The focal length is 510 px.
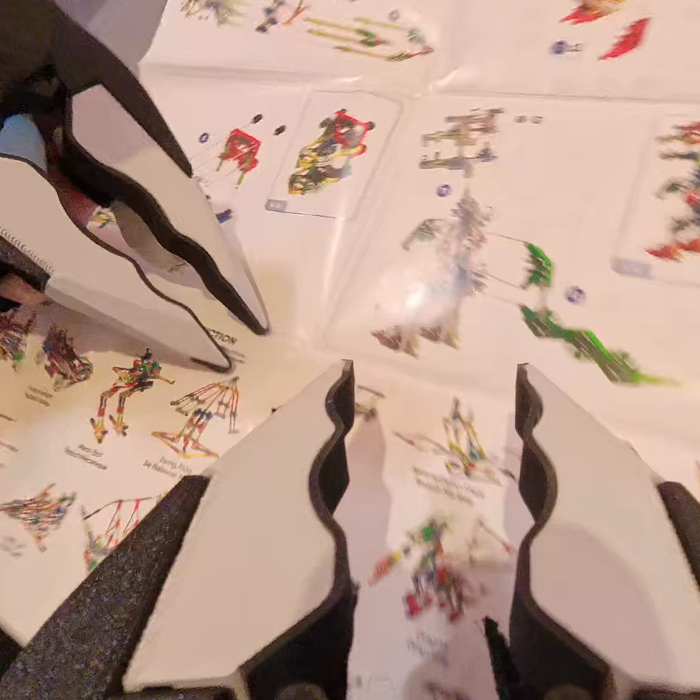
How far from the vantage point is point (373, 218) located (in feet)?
0.820

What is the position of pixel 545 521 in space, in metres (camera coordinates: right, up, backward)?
(0.032, -0.028, -0.076)

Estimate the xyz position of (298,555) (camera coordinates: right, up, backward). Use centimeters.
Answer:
(-0.7, -3.1, -7.6)

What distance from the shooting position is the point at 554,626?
2.35 inches

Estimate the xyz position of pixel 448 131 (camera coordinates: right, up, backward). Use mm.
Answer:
(50, 100, -253)

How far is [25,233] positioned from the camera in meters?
0.199

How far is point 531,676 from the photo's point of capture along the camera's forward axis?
0.067 meters

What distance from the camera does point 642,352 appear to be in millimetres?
174

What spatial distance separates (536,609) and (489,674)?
10.4cm

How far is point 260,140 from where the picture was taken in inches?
12.03

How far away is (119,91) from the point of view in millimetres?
229

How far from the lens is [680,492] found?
0.078 meters

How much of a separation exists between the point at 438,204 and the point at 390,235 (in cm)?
2.5

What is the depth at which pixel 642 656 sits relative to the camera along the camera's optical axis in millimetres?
54
